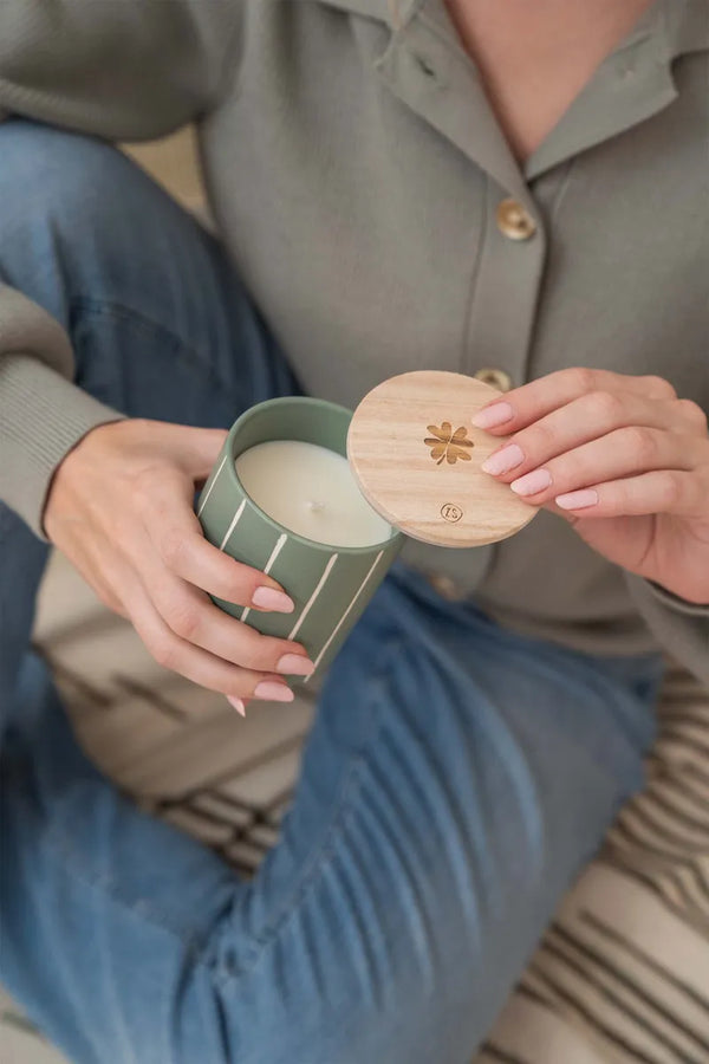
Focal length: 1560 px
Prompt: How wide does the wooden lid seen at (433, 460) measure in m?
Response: 0.074 m

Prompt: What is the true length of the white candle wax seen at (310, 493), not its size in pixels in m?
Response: 0.068 m

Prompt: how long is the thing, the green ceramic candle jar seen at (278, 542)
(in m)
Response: 0.105 m

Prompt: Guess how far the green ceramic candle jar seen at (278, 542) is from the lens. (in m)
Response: 0.591 m

